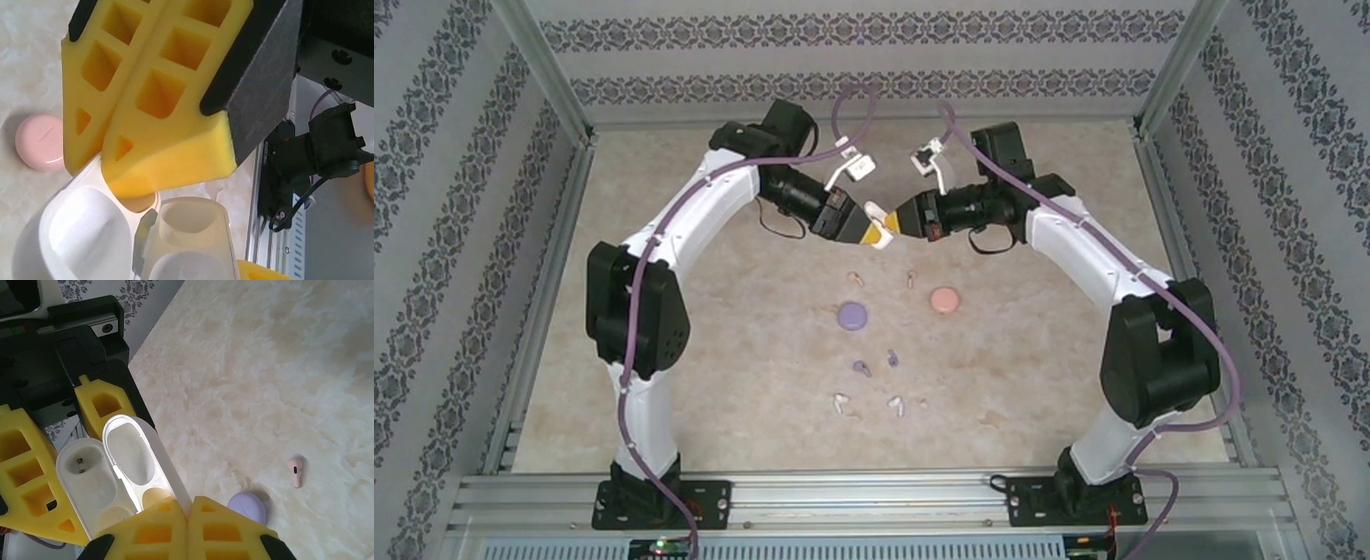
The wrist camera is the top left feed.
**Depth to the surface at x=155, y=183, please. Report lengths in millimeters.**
91mm

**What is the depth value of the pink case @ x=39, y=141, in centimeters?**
28.0cm

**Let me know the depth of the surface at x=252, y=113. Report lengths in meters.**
0.089m

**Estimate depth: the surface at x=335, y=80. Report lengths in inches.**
4.9in

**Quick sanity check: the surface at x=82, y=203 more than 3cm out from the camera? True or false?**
true

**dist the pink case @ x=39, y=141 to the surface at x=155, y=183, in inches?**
8.6in

